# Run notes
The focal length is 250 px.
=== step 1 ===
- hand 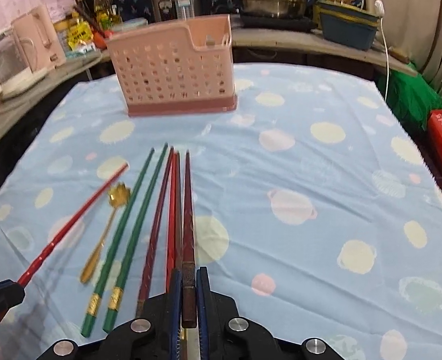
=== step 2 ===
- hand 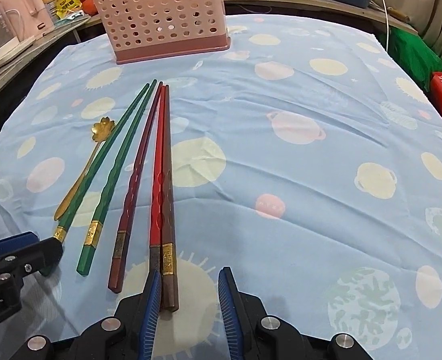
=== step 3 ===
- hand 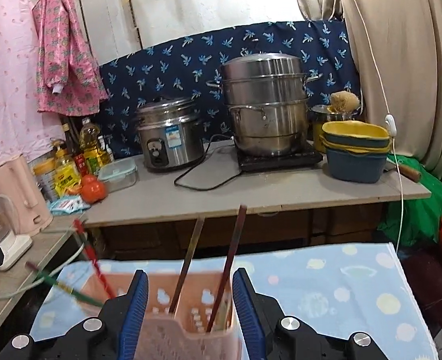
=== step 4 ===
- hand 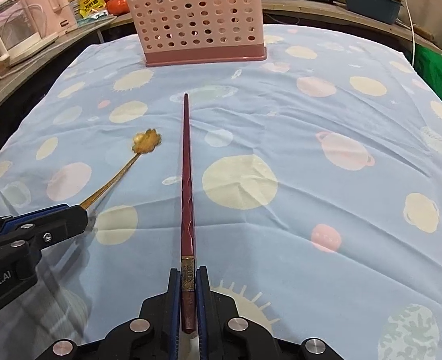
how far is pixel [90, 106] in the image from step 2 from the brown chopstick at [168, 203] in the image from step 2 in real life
About 20 centimeters.
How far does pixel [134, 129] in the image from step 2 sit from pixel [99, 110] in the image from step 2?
About 8 centimeters.
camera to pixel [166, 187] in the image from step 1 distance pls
About 27 centimeters.
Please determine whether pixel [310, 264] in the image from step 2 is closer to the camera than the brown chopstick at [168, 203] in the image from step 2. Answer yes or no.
Yes.
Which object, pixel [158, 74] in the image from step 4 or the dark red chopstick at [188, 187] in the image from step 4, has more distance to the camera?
Pixel [158, 74] in the image from step 4.
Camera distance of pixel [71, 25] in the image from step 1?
About 76 centimeters.
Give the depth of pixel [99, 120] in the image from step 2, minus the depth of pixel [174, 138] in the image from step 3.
-62 centimeters.
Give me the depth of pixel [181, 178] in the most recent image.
About 18 centimeters.
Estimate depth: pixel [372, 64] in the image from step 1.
About 69 centimeters.
